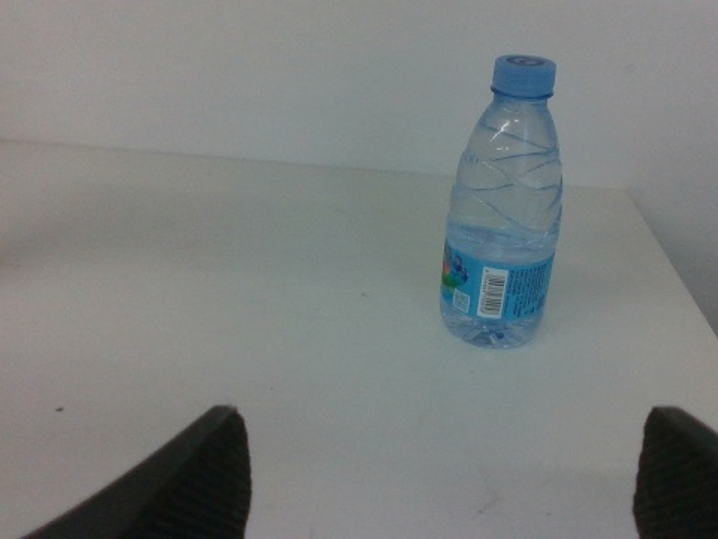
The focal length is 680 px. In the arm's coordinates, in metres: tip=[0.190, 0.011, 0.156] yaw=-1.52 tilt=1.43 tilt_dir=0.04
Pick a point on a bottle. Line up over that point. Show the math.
Bottle: at (507, 187)
Going straight down, the gripper lands: below the picture
Gap right in the picture ≈ 0.048 m
Gap up in the picture ≈ 0.255 m
Picture right, in the arm's axes = (cos(yaw), sin(yaw)) = (cos(-1.52), sin(-1.52)) = (0.051, -0.999)
Picture up, in the arm's axes = (-sin(yaw), cos(yaw)) = (0.999, 0.051)
Move = gap right · picture right + gap up · picture up = 0.048 · (0.051, -0.999) + 0.255 · (0.999, 0.051) = (0.257, -0.035) m
New position = tip + move = (0.190, 0.011) + (0.257, -0.035) = (0.447, -0.024) m
Distance to move = √(0.257² + (-0.035)²) = 0.259 m
Already lined up (within 0.02 m)? 0.259 ≥ 0.02, so no
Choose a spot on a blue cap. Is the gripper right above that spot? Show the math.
Blue cap: at (524, 74)
Going straight down, the gripper lands: below the picture
Gap right in the picture ≈ 0.050 m
Gap up in the picture ≈ 0.266 m
Picture right, in the arm's axes = (cos(yaw), sin(yaw)) = (cos(-1.52), sin(-1.52)) = (0.051, -0.999)
Picture up, in the arm's axes = (-sin(yaw), cos(yaw)) = (0.999, 0.051)
Move = gap right · picture right + gap up · picture up = 0.050 · (0.051, -0.999) + 0.266 · (0.999, 0.051) = (0.268, -0.036) m
New position = tip + move = (0.190, 0.011) + (0.268, -0.036) = (0.458, -0.025) m
Distance to move = √(0.268² + (-0.036)²) = 0.270 m
Lined up (within 0.02 m)? 0.270 ≥ 0.02, so no
